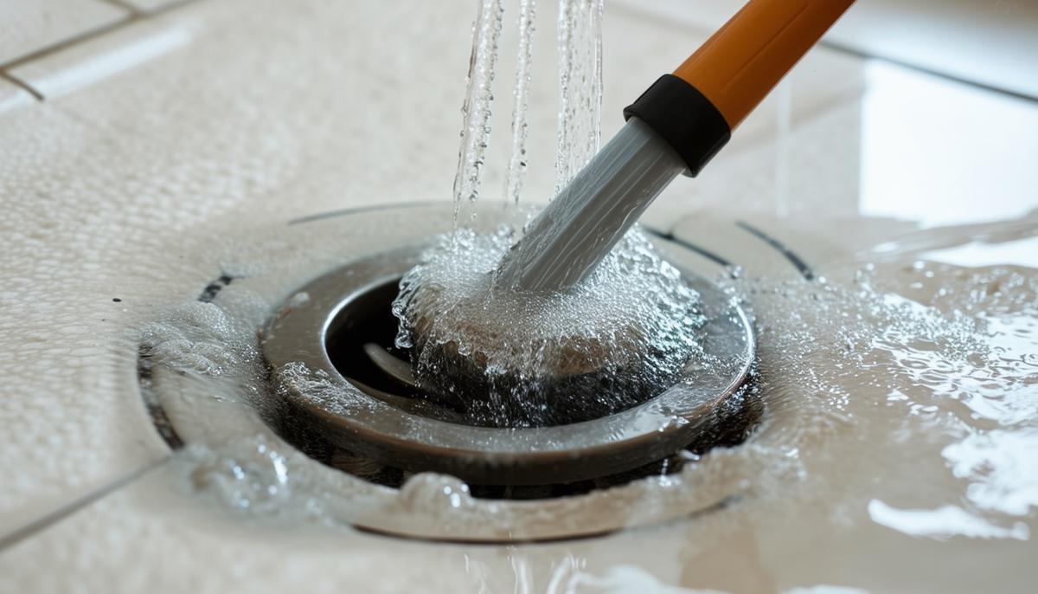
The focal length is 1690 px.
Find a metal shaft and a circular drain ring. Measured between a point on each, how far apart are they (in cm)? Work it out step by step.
Metal shaft: pixel (592, 211), depth: about 38.9 cm
Circular drain ring: pixel (497, 446), depth: about 36.9 cm
Difference in the image plane: about 5.6 cm
Depth difference = 38.9 - 36.9 = 2.0 cm
Total distance = sqrt(difference in the image plane^2 + depth difference^2) = sqrt(5.6^2 + 2.0^2) = 5.9 cm
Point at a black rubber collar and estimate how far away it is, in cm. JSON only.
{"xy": [682, 119], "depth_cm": 37.1}
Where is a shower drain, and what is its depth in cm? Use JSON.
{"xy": [391, 422], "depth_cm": 37.8}
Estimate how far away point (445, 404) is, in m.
0.41
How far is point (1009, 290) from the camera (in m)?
0.43
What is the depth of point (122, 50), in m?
0.51
